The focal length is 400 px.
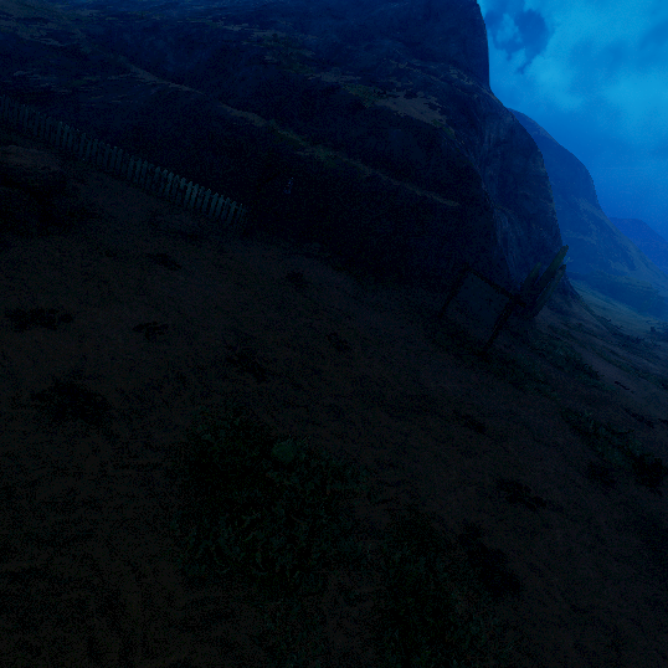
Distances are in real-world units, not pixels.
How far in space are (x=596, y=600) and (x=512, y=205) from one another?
33.9m

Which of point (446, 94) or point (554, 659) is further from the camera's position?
point (446, 94)

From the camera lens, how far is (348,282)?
13.7m

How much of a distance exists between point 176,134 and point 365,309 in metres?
11.9

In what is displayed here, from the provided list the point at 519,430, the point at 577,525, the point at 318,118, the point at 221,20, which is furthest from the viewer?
the point at 221,20

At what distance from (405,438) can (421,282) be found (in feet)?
37.3

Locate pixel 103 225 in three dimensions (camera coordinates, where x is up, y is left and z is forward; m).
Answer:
(2.81, 5.90, 10.14)

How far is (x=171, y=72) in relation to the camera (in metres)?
24.3

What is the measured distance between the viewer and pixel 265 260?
12.1 metres

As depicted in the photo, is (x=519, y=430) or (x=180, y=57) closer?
(x=519, y=430)

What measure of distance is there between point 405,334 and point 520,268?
74.7 feet

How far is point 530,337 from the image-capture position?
1748cm

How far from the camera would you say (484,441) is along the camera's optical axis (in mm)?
8004

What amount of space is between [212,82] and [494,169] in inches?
869

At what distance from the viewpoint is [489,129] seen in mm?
29233

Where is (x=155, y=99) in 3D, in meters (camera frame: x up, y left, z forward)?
(10.63, 8.06, 17.52)

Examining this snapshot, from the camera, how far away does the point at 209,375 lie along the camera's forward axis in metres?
6.38

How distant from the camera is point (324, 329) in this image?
9657mm

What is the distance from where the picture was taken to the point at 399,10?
34.1 metres

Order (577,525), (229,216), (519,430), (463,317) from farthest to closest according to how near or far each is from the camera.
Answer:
(463,317), (229,216), (519,430), (577,525)

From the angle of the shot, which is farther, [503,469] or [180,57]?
[180,57]

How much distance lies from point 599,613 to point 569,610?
52cm

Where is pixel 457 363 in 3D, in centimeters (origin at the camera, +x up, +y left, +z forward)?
(-80, -352, 1132)
